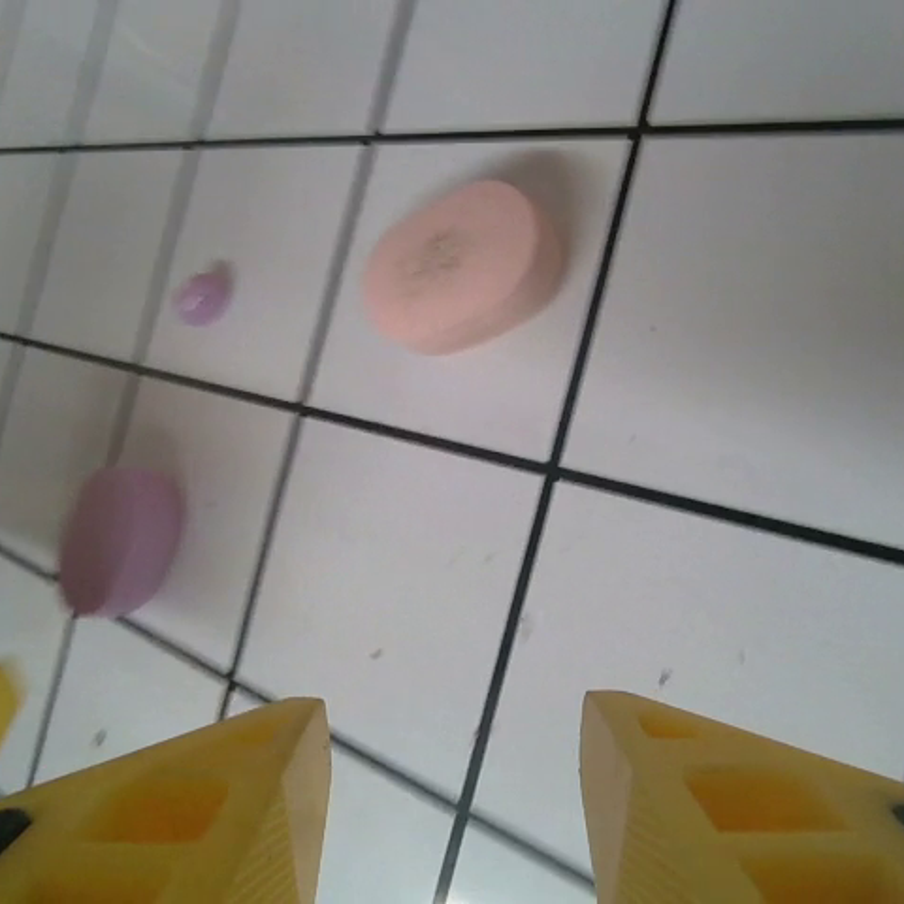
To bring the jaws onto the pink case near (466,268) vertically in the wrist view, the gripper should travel 0.028 m up.
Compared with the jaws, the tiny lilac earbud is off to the left.
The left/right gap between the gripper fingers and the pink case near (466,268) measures 0.005 m right.
